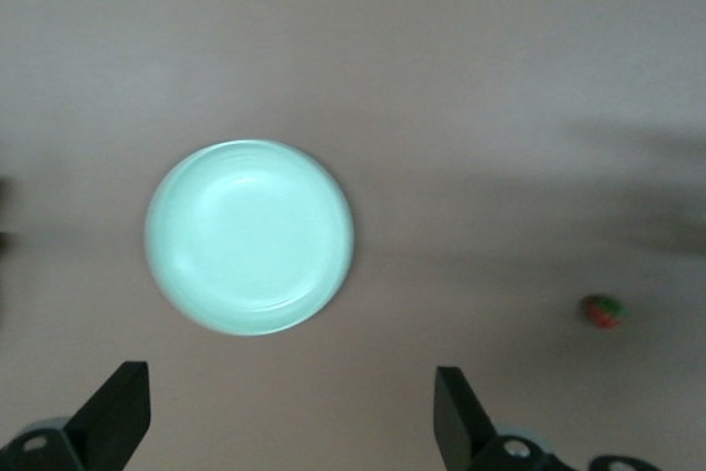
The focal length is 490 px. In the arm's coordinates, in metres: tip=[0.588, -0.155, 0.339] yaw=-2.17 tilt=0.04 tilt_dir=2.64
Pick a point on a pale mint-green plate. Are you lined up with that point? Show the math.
Pale mint-green plate: at (250, 222)
Going straight down, the gripper lands at: (312, 228)
Offset right in the image ≈ -0.063 m
Offset up in the image ≈ 0.007 m
Image right, in the arm's axes = (cos(yaw), sin(yaw)) = (cos(-2.17), sin(-2.17)) = (-0.564, -0.826)
Image up, in the arm's axes = (-sin(yaw), cos(yaw)) = (0.826, -0.564)
Move = offset right × image right + offset up × image up = -0.063 × (-0.564, -0.826) + 0.007 × (0.826, -0.564) = (0.041, 0.048) m
Target = tip + move = (0.588, -0.155) + (0.041, 0.048) = (0.629, -0.107) m
Distance to move = √(0.041² + 0.048²) = 0.063 m
Lined up (within 0.02 m)? 0.063 ≥ 0.02, so no
